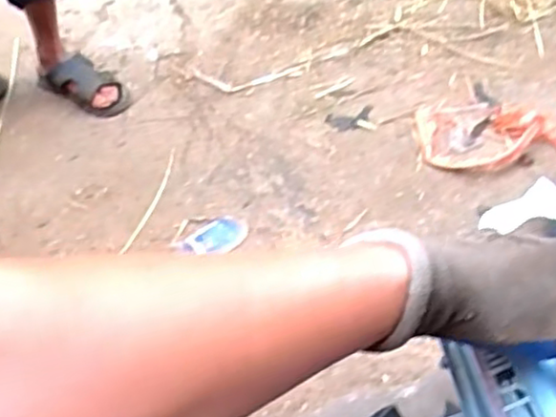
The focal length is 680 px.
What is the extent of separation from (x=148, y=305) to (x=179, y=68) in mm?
1360

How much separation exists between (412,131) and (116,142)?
58.1 centimetres

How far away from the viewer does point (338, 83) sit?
142.1cm

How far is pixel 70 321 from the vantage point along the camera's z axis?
23.9 cm

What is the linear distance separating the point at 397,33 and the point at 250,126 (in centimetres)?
44.8

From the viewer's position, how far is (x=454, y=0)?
63.20 inches

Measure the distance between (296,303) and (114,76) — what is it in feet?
4.35

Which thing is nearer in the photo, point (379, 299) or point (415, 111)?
point (379, 299)

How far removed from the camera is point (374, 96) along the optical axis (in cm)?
137.2

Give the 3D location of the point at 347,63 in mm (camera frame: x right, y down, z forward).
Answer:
(151, -316, 1470)

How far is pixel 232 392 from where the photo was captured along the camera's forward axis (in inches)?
10.62

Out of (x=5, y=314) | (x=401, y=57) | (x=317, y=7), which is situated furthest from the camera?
(x=317, y=7)

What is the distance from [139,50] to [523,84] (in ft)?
2.87

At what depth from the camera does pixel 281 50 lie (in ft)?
5.14

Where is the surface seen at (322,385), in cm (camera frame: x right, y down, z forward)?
(5.7, 22.8, 88.0)

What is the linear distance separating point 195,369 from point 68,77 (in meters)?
1.31

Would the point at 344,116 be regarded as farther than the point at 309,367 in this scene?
Yes

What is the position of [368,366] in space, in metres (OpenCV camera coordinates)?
(0.119, 0.208, 0.895)

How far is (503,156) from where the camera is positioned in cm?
112.2

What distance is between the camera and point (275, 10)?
167.1cm

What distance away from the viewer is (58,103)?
150.2 cm

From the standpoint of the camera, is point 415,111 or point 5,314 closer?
point 5,314

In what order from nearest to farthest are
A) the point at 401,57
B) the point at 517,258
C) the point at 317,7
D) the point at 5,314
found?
the point at 5,314, the point at 517,258, the point at 401,57, the point at 317,7
